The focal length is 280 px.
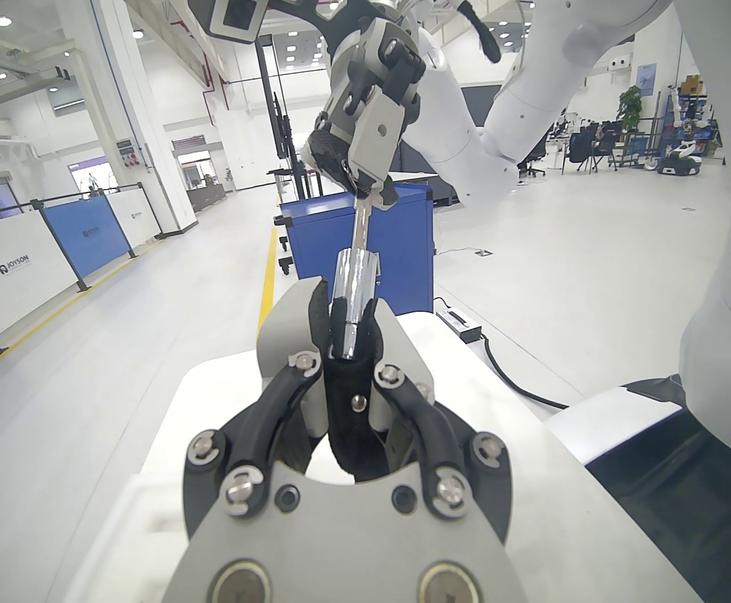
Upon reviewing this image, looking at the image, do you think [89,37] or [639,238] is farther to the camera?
[89,37]

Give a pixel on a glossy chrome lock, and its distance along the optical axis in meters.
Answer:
[355,285], 0.123 meters

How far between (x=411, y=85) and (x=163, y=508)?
1.644 ft

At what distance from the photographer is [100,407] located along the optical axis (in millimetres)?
1436

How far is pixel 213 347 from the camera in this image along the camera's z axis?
182.3 cm

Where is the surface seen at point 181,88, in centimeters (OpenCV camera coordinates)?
(-382.4, -491.7, 580.5)

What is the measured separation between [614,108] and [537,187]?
9.866ft

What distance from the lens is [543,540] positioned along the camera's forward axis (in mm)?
259

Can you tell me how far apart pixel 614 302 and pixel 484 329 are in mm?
914

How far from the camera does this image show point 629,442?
544mm

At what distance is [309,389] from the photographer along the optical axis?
90 mm

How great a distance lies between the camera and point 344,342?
110 mm

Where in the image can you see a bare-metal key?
(361,223)

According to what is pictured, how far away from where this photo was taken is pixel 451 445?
0.071 meters

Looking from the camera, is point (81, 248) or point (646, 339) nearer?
point (646, 339)

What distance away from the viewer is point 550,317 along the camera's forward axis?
1.661 metres

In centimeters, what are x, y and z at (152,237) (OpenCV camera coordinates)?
(-415.3, -143.8, 557.7)

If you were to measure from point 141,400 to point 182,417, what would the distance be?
4.315 feet

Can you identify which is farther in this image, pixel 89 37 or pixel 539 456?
pixel 89 37
